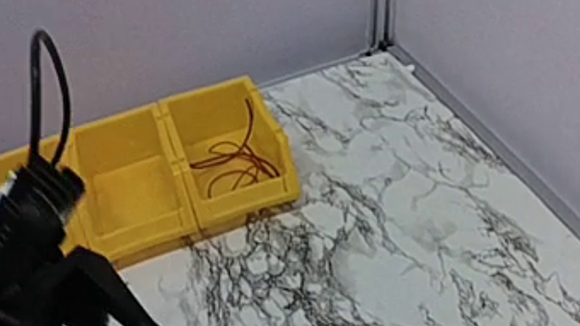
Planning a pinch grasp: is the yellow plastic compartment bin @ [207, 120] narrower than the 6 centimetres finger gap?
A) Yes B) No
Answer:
B
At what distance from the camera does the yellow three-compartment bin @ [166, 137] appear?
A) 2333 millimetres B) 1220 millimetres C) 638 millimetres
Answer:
C
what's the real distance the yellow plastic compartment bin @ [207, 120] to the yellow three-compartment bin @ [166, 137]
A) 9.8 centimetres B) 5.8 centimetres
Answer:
A
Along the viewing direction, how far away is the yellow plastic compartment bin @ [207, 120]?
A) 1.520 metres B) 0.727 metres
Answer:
B
